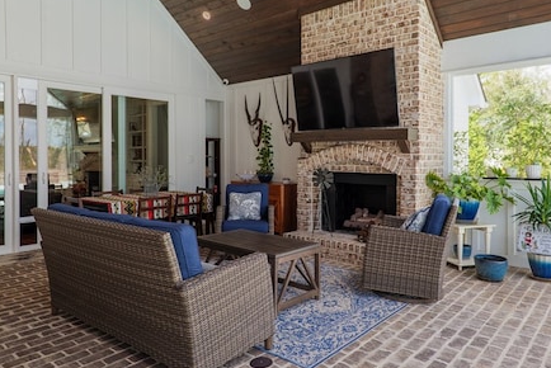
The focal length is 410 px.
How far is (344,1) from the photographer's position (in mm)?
5090

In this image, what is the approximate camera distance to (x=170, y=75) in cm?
705

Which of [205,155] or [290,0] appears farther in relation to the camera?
[205,155]

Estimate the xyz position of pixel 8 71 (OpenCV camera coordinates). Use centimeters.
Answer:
(-338, -144, 537)

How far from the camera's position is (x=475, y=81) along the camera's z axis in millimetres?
5164

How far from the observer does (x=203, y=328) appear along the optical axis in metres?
2.34

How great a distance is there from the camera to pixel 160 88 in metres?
6.92

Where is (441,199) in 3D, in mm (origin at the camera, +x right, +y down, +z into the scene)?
(1499, 140, 3668)

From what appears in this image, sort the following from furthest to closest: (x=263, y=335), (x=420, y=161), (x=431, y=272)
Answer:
(x=420, y=161) → (x=431, y=272) → (x=263, y=335)

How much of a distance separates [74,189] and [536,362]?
5876 millimetres

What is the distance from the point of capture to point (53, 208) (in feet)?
10.7

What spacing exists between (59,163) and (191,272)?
446 centimetres

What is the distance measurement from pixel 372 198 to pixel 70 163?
432cm

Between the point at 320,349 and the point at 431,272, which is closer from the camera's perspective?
the point at 320,349

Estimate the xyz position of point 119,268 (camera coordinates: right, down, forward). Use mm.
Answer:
(-927, 501, 2573)

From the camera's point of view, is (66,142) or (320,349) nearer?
(320,349)

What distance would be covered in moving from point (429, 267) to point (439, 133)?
2.14 meters

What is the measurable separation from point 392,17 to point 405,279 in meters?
2.97

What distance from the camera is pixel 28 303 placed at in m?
3.77

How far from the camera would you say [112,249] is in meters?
2.56

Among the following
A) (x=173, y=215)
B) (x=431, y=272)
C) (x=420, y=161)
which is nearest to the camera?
(x=431, y=272)

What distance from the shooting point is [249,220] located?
17.8 feet

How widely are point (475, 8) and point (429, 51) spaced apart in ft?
2.16
